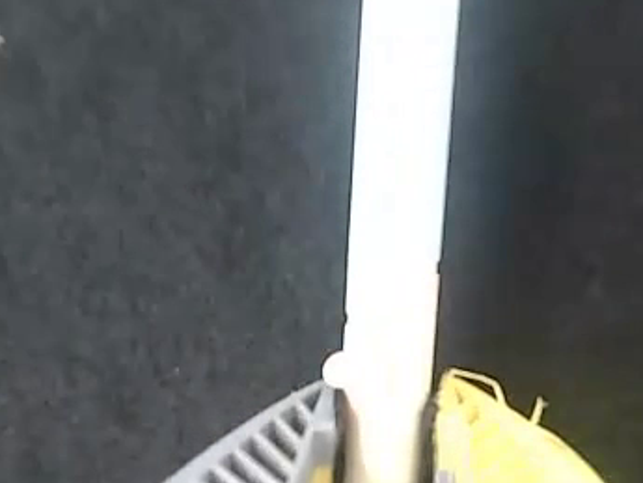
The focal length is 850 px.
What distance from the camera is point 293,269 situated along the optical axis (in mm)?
143

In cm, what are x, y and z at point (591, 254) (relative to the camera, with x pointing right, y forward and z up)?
(4.5, 13.9, -0.2)

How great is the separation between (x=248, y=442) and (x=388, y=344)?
0.076 feet

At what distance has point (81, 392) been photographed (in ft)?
0.487

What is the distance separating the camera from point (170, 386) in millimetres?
147

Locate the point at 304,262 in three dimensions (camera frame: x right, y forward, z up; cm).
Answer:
(-0.3, 14.3, -0.3)

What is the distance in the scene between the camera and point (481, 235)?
0.461 feet

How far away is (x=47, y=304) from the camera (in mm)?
148

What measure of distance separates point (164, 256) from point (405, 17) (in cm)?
5.9

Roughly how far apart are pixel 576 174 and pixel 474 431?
0.163 ft

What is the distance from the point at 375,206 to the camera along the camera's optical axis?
117 millimetres

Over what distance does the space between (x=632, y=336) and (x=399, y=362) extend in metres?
0.046

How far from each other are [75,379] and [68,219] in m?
0.027

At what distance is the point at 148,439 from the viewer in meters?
0.148

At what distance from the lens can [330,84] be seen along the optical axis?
0.140m

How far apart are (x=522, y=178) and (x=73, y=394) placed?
0.084m

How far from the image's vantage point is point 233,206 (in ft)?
0.470

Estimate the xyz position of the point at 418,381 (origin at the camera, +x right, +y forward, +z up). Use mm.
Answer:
(14, 121, -20)
